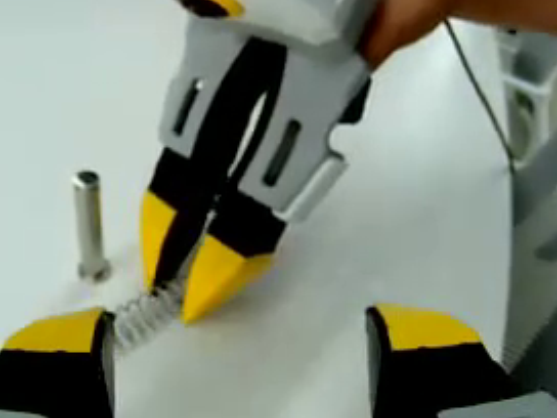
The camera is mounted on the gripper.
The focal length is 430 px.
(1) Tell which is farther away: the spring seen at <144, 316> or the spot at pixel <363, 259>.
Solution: The spot at pixel <363, 259>
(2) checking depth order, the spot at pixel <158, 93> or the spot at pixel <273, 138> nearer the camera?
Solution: The spot at pixel <273, 138>
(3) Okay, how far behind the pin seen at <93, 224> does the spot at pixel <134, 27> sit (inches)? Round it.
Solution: 14 inches
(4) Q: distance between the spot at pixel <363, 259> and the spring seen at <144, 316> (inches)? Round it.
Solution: 5 inches
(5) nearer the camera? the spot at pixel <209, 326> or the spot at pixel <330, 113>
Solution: The spot at pixel <330, 113>
